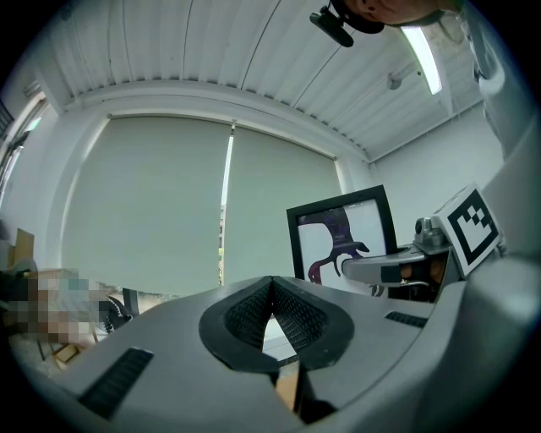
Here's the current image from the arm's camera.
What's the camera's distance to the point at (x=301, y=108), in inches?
61.1 in from the camera.
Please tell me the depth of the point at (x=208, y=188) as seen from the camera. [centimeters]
Depth: 112.9 cm.
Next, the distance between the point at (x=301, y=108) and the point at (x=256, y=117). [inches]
28.6 in or so.
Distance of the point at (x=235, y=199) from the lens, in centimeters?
It's 121.9 cm away.
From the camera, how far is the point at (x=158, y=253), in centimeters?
83.4 cm from the camera.
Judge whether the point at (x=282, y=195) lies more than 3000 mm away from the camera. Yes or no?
no
